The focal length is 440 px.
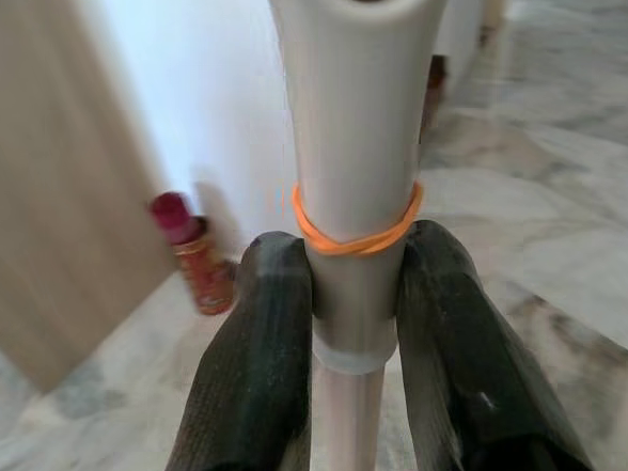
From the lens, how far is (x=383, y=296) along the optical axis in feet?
0.288

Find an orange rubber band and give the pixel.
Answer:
(354, 247)

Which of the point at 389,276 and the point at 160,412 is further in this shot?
the point at 160,412

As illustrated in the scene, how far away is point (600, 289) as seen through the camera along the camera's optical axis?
39.06 inches

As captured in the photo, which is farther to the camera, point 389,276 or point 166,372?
point 166,372

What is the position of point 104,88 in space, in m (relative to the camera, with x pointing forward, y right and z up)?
(0.885, -0.426, 0.300)

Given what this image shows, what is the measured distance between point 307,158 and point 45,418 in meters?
1.102

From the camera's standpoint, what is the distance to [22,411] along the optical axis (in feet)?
3.115

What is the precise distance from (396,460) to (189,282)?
571 mm

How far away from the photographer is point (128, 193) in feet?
3.304

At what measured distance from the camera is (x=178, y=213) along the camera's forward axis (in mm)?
899

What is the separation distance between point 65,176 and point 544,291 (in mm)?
1068

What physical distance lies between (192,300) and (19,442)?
0.446 m

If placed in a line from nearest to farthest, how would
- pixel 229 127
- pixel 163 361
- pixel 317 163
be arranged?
pixel 317 163 < pixel 229 127 < pixel 163 361

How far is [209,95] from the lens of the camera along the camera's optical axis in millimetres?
790

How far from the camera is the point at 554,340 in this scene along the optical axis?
91.0 cm

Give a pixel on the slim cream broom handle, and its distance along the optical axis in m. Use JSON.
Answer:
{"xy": [356, 188], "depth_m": 0.068}

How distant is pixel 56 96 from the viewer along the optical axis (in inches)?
32.51

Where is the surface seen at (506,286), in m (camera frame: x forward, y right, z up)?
(1.036, 0.461, -0.122)
